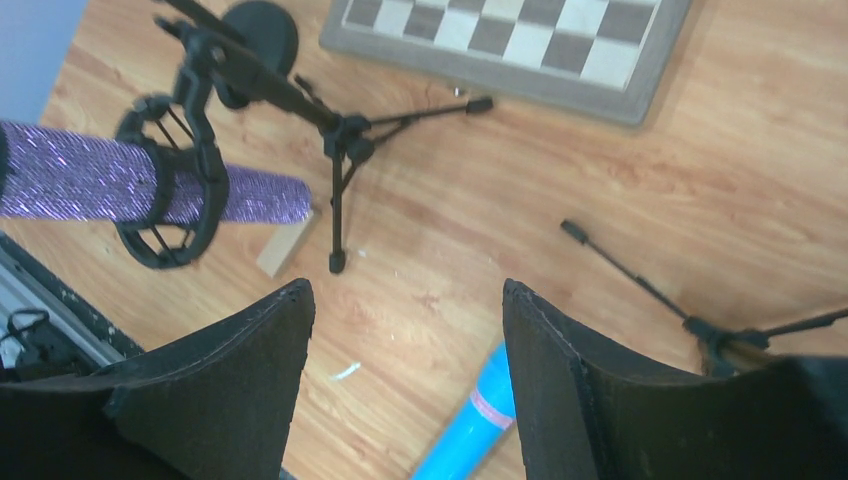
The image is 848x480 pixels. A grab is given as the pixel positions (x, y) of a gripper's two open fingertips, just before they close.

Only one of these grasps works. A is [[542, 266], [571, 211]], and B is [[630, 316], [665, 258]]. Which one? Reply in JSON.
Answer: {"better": "B", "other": "off_balance"}

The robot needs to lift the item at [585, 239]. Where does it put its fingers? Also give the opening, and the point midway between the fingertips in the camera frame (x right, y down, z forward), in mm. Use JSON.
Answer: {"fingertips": [[618, 311], [646, 242]], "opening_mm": 53, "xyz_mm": [152, 28, 306]}

